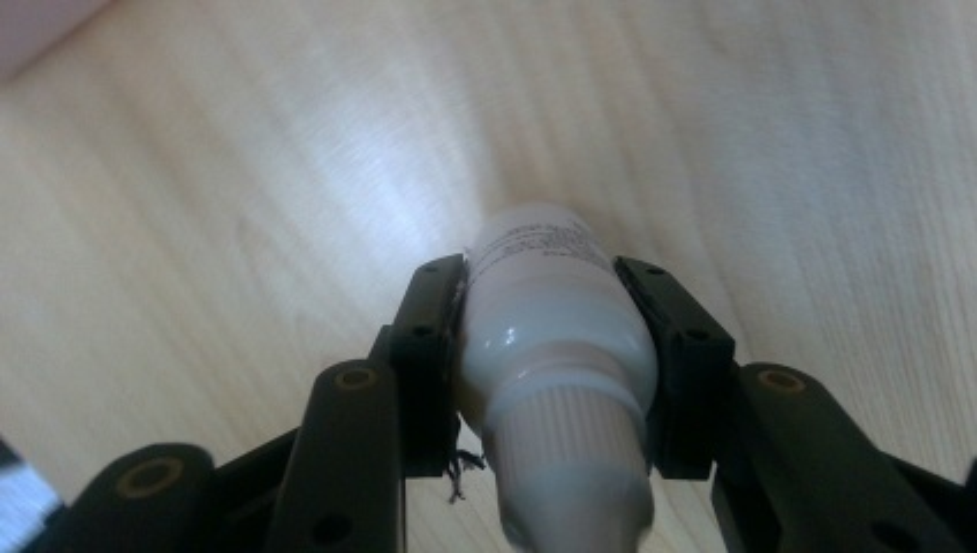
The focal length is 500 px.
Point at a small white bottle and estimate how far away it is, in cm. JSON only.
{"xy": [558, 367], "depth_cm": 6.8}
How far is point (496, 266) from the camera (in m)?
0.087
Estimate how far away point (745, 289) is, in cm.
13.4
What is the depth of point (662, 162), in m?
0.124
